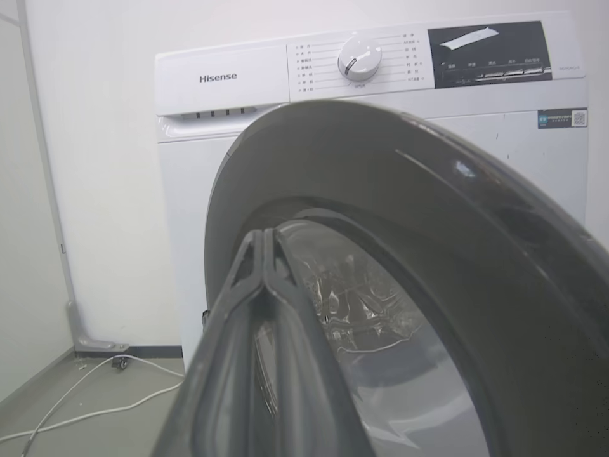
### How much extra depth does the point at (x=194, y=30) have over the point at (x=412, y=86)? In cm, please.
50.1cm

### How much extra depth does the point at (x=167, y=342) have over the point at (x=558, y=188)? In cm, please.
70.8cm

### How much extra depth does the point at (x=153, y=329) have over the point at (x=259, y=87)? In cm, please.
70.7cm

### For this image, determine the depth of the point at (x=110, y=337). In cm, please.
114.9cm

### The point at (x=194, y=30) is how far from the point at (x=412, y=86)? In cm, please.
83.6cm

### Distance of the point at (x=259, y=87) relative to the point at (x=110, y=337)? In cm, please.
118.5cm

